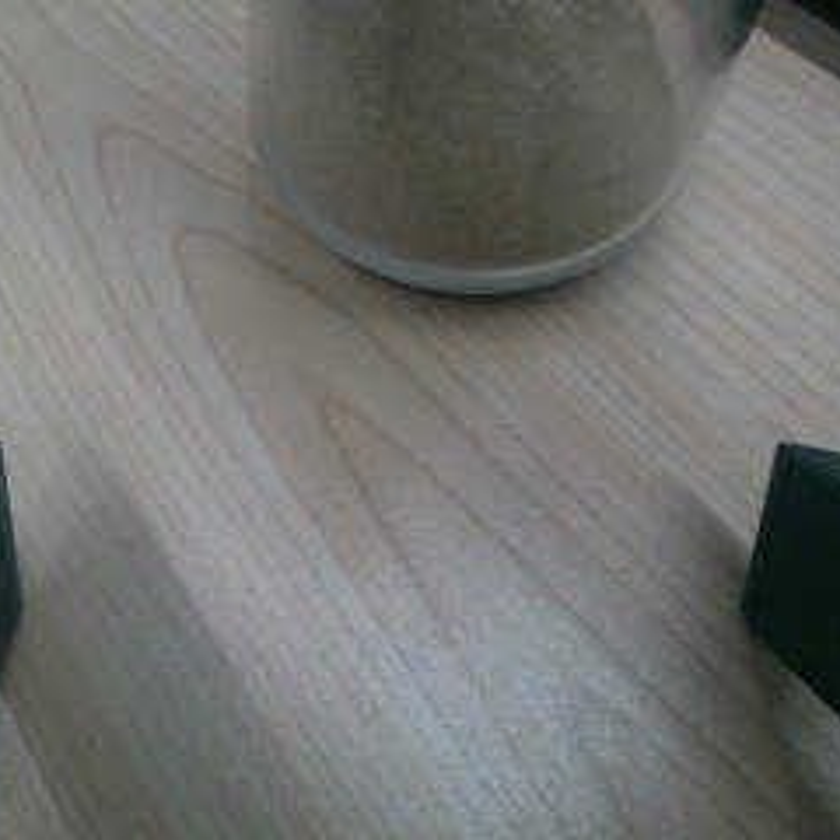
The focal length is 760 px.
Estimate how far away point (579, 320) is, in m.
0.117
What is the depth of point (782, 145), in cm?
13.2
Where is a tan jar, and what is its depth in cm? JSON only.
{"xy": [481, 141], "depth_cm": 9.3}
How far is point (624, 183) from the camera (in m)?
0.101
